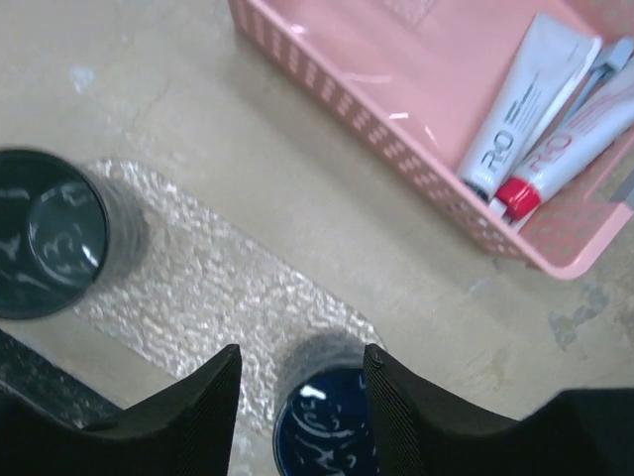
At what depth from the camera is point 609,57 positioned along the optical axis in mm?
327

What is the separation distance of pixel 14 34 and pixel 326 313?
0.990 feet

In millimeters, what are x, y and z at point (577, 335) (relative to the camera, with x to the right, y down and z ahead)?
(212, 80, 352)

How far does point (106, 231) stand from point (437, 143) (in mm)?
242

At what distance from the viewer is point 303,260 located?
326 millimetres

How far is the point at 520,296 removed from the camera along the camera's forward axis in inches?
13.61

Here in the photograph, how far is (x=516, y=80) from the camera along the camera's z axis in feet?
1.053

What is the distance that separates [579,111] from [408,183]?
134mm

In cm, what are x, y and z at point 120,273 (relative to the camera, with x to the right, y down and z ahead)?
(-12.4, 2.2, 26.7)

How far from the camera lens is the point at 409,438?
0.268 ft

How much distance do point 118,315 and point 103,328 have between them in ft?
0.047

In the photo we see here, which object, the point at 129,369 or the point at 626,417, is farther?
the point at 129,369

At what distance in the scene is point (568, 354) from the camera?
0.351 metres

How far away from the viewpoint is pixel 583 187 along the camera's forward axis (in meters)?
0.306

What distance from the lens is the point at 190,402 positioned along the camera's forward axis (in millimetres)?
86

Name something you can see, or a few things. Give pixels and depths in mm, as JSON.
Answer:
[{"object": "tray", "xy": [199, 288], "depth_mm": 317}]

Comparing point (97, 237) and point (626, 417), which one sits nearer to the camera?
point (626, 417)

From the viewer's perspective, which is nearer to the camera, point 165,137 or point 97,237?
point 97,237
